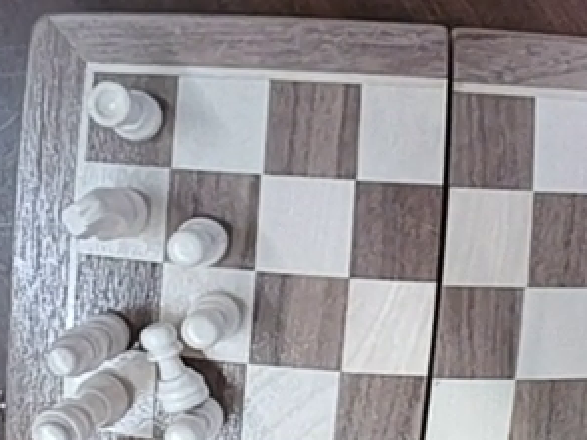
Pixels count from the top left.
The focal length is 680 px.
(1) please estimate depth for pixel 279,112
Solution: Approximately 21.2 centimeters
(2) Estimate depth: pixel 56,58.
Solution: Approximately 21.7 centimeters
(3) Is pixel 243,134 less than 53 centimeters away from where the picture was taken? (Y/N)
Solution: Y
